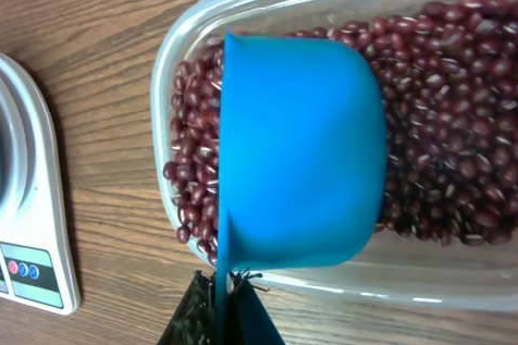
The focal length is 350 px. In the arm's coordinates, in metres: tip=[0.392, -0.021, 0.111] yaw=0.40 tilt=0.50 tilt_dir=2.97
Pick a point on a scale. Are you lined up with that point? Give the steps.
Scale: at (13, 256)
Spot straight below the gripper: (316, 198)
Offset right in the image ≈ -0.252 m
Offset up in the image ≈ -0.077 m
Image right, in the arm's axes = (cos(yaw), sin(yaw)) = (cos(0.40), sin(0.40)) = (0.921, 0.389)
Image up, in the arm's axes = (-sin(yaw), cos(yaw)) = (-0.389, 0.921)
Move = offset right × image right + offset up × image up = -0.252 × (0.921, 0.389) + (-0.077) × (-0.389, 0.921) = (-0.202, -0.169) m
Goal = tip + move = (0.392, -0.021) + (-0.202, -0.169) = (0.190, -0.190) m
Distance to move = √((-0.202)² + (-0.169)²) = 0.263 m
Lined up (within 0.02 m)? 0.263 ≥ 0.02, so no
